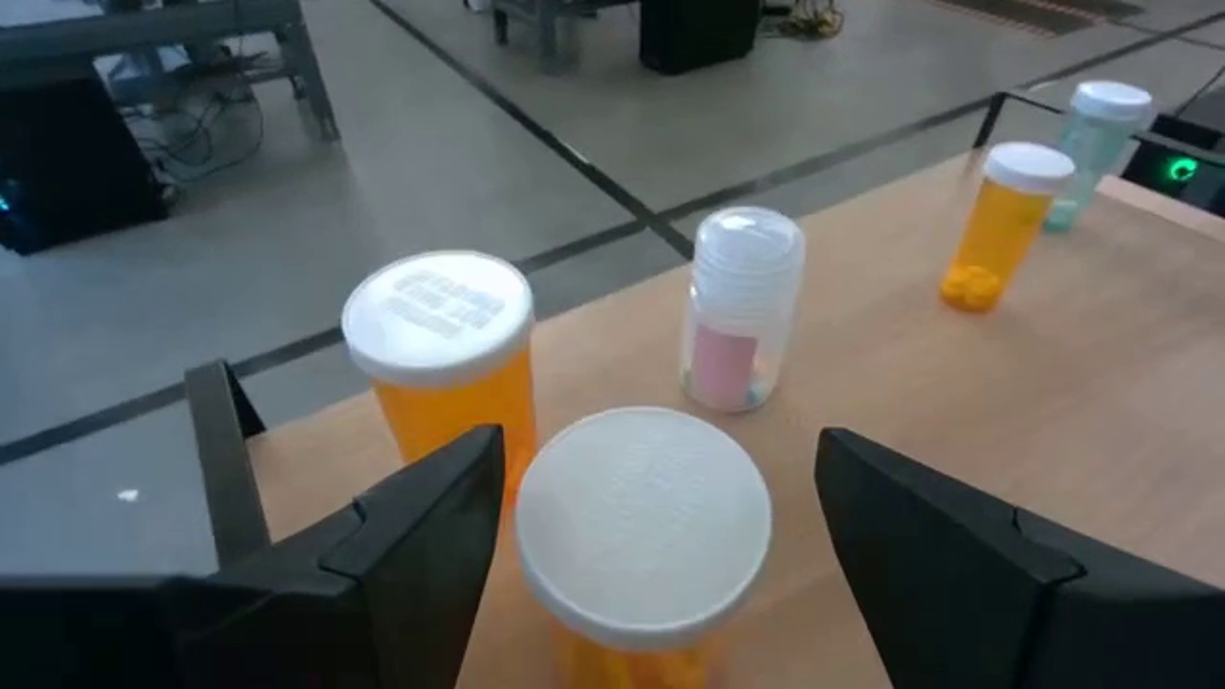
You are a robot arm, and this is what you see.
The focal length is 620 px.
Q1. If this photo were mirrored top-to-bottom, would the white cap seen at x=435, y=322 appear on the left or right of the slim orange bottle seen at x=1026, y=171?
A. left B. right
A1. A.

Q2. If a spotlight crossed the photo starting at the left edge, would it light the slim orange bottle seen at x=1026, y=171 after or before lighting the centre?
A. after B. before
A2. A.

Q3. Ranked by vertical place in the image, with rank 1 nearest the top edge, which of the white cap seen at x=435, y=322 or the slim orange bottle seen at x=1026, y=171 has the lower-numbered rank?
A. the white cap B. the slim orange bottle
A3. B.

